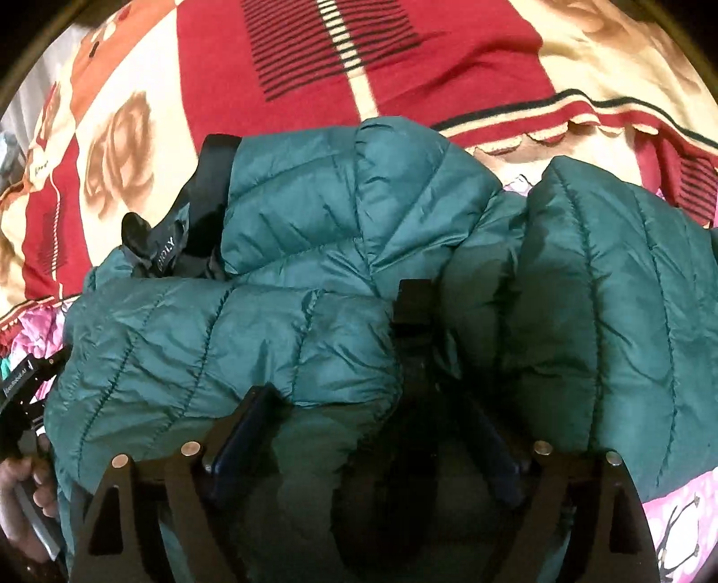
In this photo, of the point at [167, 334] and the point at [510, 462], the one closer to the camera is the point at [510, 462].
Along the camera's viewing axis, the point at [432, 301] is 11.1 cm out.
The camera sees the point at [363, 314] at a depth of 11.9 cm.
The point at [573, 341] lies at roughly 7.1 cm from the camera.
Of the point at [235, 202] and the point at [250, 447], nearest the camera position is the point at [250, 447].
